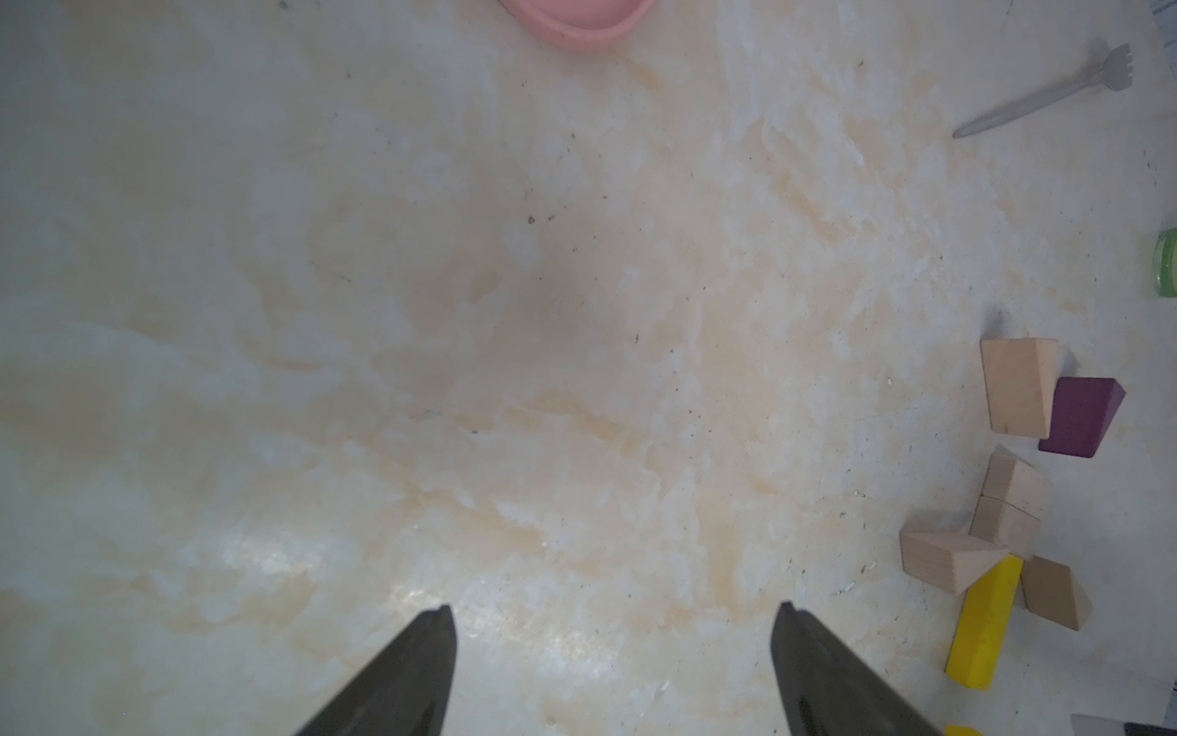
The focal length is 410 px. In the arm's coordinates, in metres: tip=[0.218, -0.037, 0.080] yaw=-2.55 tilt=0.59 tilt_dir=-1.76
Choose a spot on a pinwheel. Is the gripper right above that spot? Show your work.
Pinwheel: at (1009, 516)
Going straight down, the gripper lands at: (521, 511)
Gap right in the image ≈ 0.324 m
Gap up in the image ≈ -0.048 m
Image right, in the arm's axes = (cos(yaw), sin(yaw)) = (cos(-2.55), sin(-2.55)) = (-0.830, -0.558)
Image up, in the arm's axes = (-sin(yaw), cos(yaw)) = (0.558, -0.830)
Move = gap right * image right + gap up * image up = 0.324 * (-0.830, -0.558) + (-0.048) * (0.558, -0.830) = (-0.296, -0.141) m
Goal = tip + move = (0.218, -0.037) + (-0.296, -0.141) = (-0.078, -0.178) m
Length of the move = sqrt((-0.296)^2 + (-0.141)^2) = 0.328 m
Lined up (within 0.02 m)? 0.328 >= 0.02, so no
